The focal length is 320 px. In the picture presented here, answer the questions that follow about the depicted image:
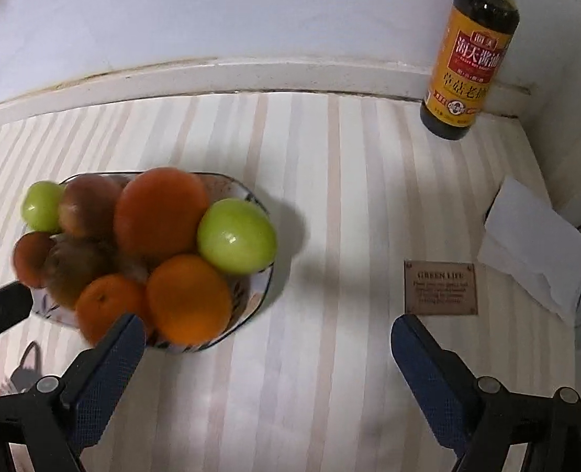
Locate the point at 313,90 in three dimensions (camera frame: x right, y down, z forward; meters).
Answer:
(0.029, -0.170, 0.356)

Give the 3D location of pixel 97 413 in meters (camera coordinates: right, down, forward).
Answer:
(-0.052, 0.050, 0.069)

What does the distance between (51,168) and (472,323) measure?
49.8 centimetres

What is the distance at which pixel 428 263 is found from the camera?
26.9cm

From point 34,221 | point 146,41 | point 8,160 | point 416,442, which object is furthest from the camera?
point 8,160

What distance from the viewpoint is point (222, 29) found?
28.8cm

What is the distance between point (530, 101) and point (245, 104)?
0.371m

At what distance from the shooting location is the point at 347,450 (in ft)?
0.688

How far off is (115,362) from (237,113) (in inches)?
12.33

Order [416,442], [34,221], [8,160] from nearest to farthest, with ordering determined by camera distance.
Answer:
1. [416,442]
2. [34,221]
3. [8,160]

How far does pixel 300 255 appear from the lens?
275mm

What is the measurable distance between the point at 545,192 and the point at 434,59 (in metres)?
0.201

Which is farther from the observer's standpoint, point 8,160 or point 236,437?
point 8,160

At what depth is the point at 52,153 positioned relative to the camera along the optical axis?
1.111ft

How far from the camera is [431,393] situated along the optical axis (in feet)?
0.264

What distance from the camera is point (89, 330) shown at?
18.6 centimetres

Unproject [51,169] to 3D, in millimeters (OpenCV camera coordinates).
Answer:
(-303, -83, 327)

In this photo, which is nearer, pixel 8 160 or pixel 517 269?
pixel 517 269

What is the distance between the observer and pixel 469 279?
0.857 ft

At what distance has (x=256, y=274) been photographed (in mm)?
248

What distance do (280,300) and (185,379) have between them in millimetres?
102

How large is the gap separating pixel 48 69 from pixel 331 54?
0.375m

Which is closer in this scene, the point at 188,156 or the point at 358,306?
the point at 358,306
